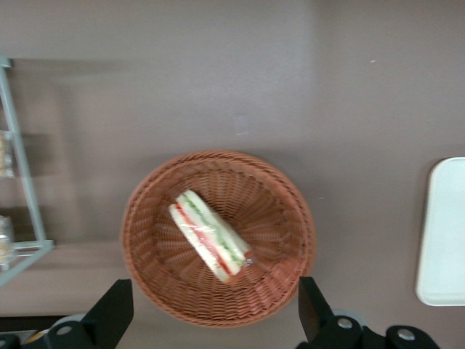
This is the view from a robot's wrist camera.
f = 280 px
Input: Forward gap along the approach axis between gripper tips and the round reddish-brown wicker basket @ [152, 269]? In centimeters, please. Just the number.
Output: 29.1
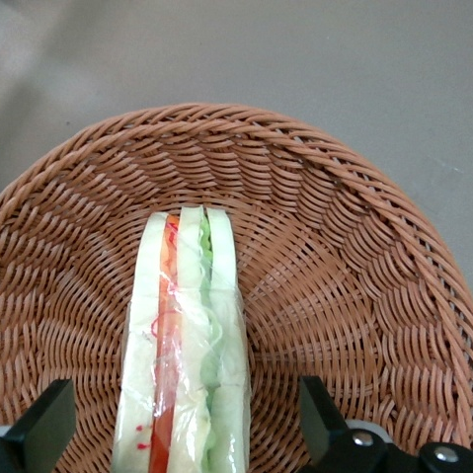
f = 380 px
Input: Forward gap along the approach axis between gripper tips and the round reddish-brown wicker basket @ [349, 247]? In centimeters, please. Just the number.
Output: 6.2
